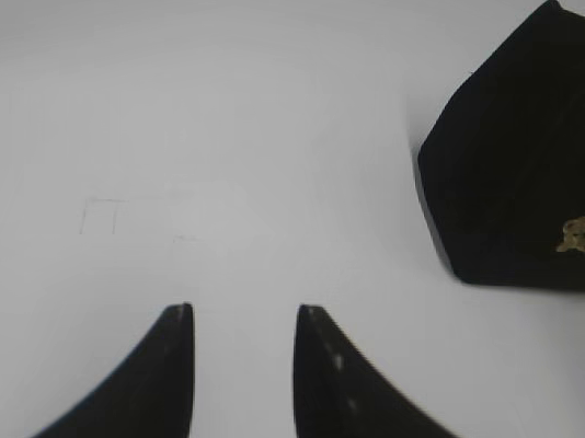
(1) Project the fingertip-to-bag at [508, 163] vector onto the approach axis: how long is it? Tell me briefly.
Solution: I'd say 0.268m.
(2) How far must I translate sideways so my jaws align with the bag at [508, 163]? Tell me briefly.
Solution: 0.188m right or so.
